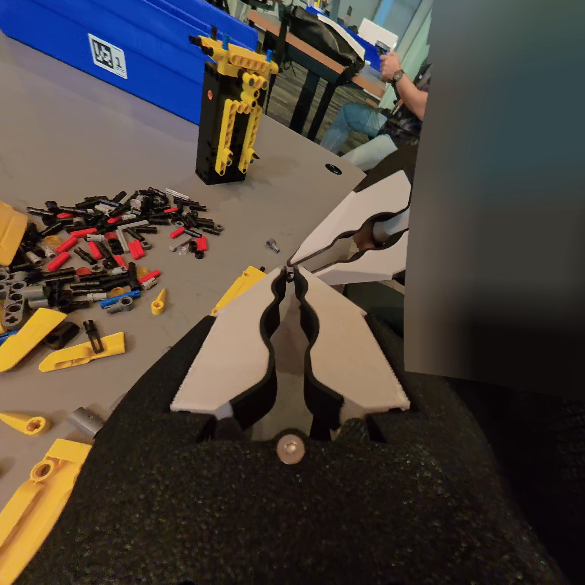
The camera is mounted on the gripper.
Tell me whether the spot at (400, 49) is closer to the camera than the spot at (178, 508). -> No
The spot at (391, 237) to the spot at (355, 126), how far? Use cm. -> 200.0 cm
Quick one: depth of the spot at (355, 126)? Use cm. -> 176.5 cm
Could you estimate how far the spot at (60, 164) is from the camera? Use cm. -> 22.2 cm
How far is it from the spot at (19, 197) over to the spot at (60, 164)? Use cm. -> 5.5 cm
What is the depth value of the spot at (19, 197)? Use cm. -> 18.8 cm
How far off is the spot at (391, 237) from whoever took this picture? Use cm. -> 17.7 cm
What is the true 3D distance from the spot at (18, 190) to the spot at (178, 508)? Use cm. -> 27.0 cm
